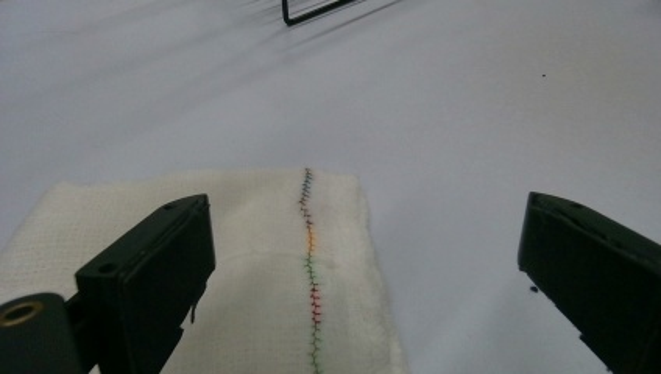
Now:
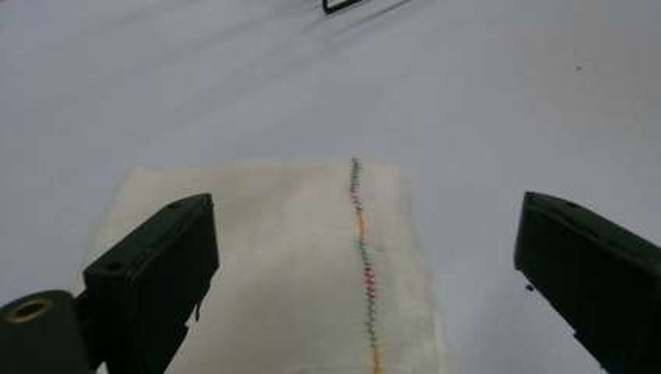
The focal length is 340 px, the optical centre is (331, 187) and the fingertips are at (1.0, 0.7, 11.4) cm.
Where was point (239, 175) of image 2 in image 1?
[175, 188]
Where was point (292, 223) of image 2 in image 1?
[232, 240]
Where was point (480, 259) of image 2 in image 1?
[445, 274]
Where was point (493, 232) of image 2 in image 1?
[459, 244]
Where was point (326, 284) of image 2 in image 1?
[266, 309]
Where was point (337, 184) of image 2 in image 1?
[286, 196]
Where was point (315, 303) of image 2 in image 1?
[252, 331]
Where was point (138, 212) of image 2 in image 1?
[52, 232]
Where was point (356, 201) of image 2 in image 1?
[306, 215]
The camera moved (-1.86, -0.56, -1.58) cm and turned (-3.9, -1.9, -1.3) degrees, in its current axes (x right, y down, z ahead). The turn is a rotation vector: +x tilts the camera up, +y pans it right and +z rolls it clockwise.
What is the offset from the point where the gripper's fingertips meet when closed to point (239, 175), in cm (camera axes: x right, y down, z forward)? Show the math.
Same point in image 1: (175, 188)
Lens distortion: small
With the camera's turn undone = (175, 188) rotated by (3.9, 1.9, 1.3) degrees = (188, 162)
Parallax in x = 188 - 239 = -51 px
Pixels from centre = 188 - 331 = -143 px
Depth = (focal length × move right - pixels from centre × move ahead) / parallax = (340 × (-1.86) - (-143) × (-1.58)) / (-51) = (-632.4 - 225.94) / (-51) = -858.34 / (-51) = 16.8 cm
Right of the camera = (x - centre x) × depth / focal length = (239 - 331) × 16.8 / 340 = -4.5 cm
Down from the camera = (y - centre y) × depth / focal length = (175 - 187) × 16.8 / 340 = -0.6 cm
From the fingertips = (right, down, depth) - fingertips = (-4.5, -0.6, 16.8) - (1.0, 0.7, 11.4) = (-5.5, -1.3, 5.4) cm
Between the fingers? no
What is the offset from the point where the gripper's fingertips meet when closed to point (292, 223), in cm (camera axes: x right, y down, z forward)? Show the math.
Same point in image 1: (232, 240)
Lens distortion: small
With the camera's turn undone = (232, 240) rotated by (3.9, 1.9, 1.3) degrees = (244, 214)
Parallax in x = 244 - 292 = -48 px
Pixels from centre = 244 - 331 = -87 px
Depth = (focal length × move right - pixels from centre × move ahead) / parallax = (340 × (-1.86) - (-87) × (-1.58)) / (-48) = (-632.4 - 137.46) / (-48) = -769.86 / (-48) = 16.0 cm
Right of the camera = (x - centre x) × depth / focal length = (292 - 331) × 16.0 / 340 = -1.8 cm
Down from the camera = (y - centre y) × depth / focal length = (223 - 187) × 16.0 / 340 = 1.7 cm
From the fingertips = (right, down, depth) - fingertips = (-1.8, 1.7, 16.0) - (1.0, 0.7, 11.4) = (-2.8, 1.0, 4.6) cm
Between the fingers? no
